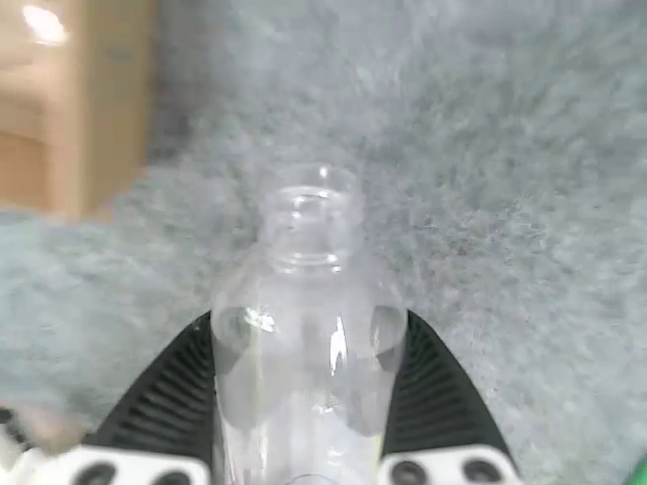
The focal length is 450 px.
Input: How far off is the point at (200, 291) from the box wall located at (91, 101)?
Output: 9.7 centimetres or so.
Input: Looking at this photo, what's the depth of the box wall located at (91, 101)?
Output: It's 12.9 centimetres away.
Input: Which is closest to the camera between the point at (188, 355) and the point at (526, 34)?
Output: It looks like the point at (188, 355) is nearer.
Input: Camera-to-point at (200, 291) range?
Output: Depth: 20.4 centimetres.
Input: How far back from the lens is the point at (53, 380)?
Output: 23.0 centimetres, roughly.
Input: Distance of the point at (14, 352) from the lens?
Output: Close to 22.3 centimetres.
Input: what is distance of the point at (389, 138) to the camera
Output: Depth: 17.1 centimetres.
